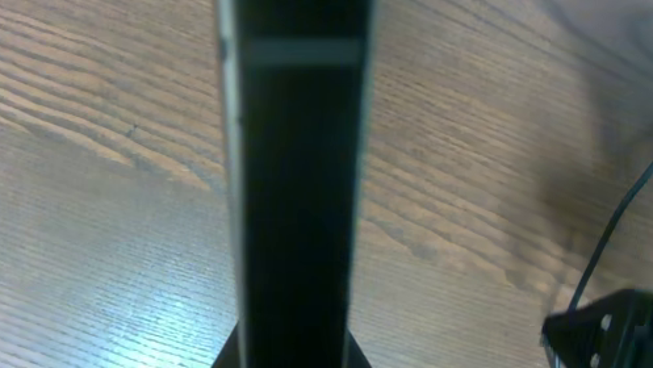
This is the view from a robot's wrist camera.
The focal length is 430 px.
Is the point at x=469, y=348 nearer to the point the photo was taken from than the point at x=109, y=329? Nope.
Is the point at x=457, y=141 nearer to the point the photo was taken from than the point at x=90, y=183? Nope.
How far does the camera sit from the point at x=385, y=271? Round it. 13 inches.
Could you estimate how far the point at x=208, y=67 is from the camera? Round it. 12 inches.
